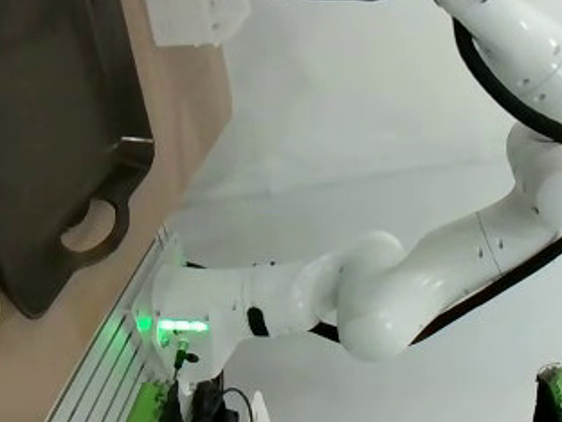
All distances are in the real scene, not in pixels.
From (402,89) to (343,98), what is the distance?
0.510 ft

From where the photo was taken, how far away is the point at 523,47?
657mm

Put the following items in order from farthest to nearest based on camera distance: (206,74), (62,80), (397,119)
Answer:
(397,119) > (206,74) > (62,80)

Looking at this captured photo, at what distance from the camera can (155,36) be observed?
730 mm

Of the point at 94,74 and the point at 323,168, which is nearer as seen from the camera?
the point at 94,74

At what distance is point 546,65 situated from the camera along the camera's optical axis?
2.177 ft

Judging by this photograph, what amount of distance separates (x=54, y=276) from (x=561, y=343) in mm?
1800

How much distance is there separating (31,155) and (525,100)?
1.717 feet

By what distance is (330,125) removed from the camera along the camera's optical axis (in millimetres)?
1703

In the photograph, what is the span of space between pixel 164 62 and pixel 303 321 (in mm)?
450

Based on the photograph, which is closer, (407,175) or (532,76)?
(532,76)

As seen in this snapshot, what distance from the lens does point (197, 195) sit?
186.6 cm

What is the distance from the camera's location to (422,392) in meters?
2.053

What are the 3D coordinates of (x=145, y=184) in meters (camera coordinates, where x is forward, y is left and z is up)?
(0.677, 0.143, 0.027)

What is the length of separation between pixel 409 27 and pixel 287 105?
0.381 meters

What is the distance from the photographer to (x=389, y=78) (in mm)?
1601

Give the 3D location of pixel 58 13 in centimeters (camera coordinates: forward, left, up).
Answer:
(51.6, 19.0, 16.4)

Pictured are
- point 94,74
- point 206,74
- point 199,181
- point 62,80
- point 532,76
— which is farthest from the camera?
point 199,181

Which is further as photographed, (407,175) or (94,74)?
(407,175)

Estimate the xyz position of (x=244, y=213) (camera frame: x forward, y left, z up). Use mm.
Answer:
(1876, 107, -8)

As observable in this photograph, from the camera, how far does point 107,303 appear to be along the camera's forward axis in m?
0.567

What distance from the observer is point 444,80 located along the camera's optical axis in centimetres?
156.8

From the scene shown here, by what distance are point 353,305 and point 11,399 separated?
58.3cm
